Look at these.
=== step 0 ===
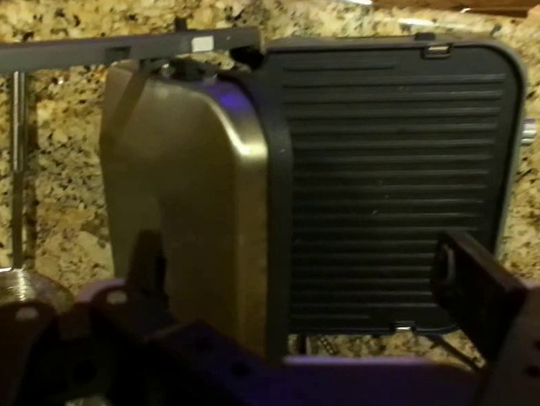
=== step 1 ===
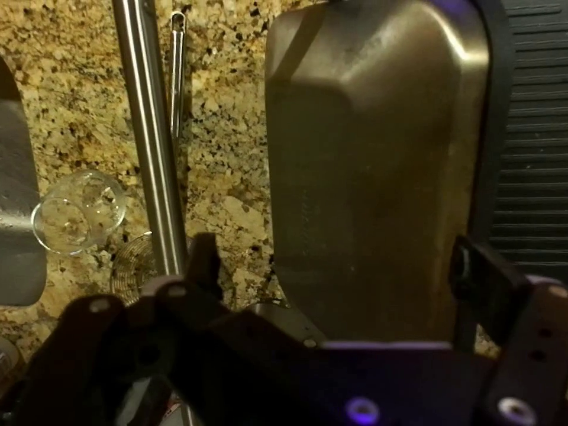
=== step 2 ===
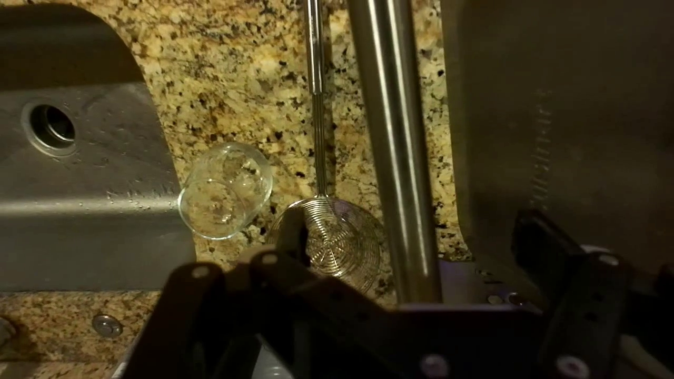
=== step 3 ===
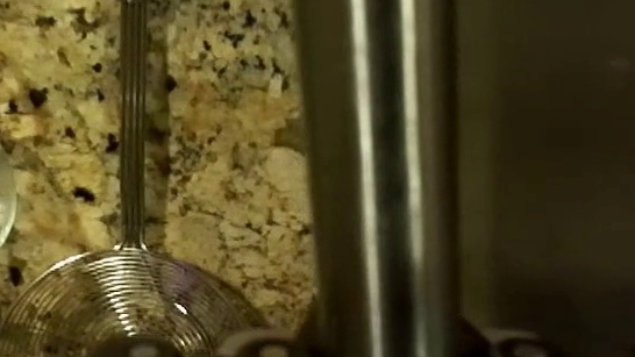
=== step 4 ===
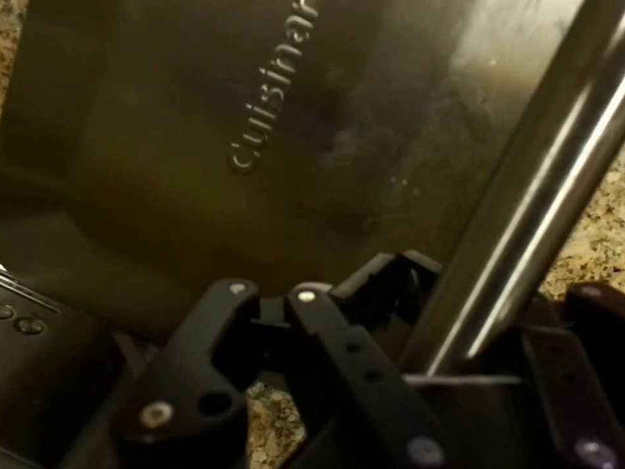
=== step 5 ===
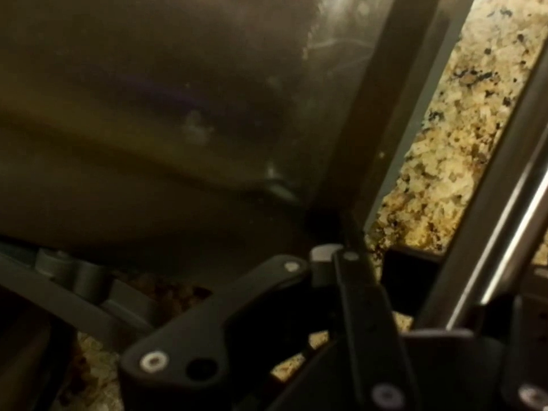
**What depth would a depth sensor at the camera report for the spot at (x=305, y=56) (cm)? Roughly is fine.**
14cm.

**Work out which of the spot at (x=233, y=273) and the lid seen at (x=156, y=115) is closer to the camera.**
The spot at (x=233, y=273).

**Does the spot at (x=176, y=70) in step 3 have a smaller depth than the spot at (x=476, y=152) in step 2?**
No.

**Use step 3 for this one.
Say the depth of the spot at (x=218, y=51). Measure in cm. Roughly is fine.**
41cm.

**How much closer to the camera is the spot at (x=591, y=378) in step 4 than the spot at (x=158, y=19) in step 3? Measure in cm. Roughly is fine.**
31cm.

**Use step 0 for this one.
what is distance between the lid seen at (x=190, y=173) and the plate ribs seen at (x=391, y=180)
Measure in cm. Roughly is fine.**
26cm.

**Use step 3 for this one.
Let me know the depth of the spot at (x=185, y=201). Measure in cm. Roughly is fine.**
43cm.

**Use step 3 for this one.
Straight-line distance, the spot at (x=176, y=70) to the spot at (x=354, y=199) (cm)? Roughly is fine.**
31cm.

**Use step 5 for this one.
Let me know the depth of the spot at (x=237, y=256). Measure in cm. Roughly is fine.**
17cm.

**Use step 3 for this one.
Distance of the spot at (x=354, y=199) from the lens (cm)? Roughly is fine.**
12cm.

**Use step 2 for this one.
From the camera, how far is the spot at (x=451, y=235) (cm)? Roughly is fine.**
49cm.

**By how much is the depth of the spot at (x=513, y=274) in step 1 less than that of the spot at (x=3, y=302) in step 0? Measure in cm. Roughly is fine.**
45cm.

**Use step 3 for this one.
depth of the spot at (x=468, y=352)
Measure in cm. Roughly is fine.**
13cm.

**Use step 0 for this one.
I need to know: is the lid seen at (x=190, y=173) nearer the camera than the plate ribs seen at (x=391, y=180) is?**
Yes.

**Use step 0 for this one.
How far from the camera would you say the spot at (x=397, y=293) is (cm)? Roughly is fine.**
53cm.

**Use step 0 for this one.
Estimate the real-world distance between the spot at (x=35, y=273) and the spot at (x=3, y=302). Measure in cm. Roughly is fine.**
6cm.

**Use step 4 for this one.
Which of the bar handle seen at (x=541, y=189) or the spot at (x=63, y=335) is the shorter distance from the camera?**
The bar handle seen at (x=541, y=189).

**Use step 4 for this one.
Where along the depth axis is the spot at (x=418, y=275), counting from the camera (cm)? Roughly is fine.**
15cm.

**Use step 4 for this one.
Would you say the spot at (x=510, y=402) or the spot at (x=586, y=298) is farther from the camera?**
The spot at (x=586, y=298).

